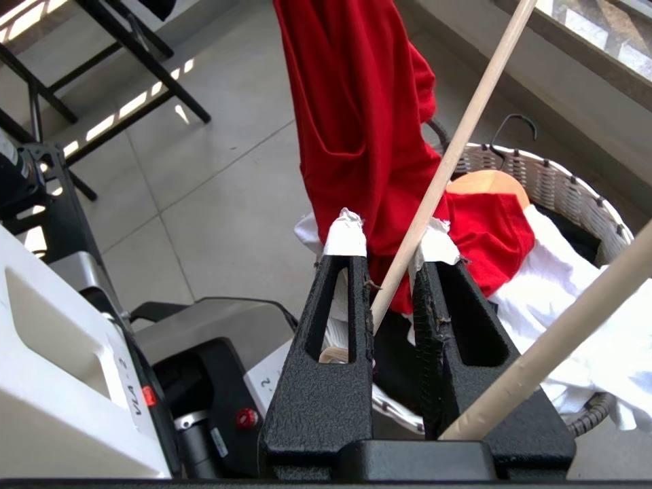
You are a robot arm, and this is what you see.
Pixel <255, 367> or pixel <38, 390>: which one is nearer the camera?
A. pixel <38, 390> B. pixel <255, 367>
A
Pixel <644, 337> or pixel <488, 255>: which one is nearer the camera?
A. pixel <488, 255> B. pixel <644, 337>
B
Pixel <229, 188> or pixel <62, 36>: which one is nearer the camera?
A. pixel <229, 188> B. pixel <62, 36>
A
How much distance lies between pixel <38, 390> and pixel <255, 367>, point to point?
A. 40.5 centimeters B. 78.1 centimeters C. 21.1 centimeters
A
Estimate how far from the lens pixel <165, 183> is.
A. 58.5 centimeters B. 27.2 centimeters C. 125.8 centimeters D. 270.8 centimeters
C
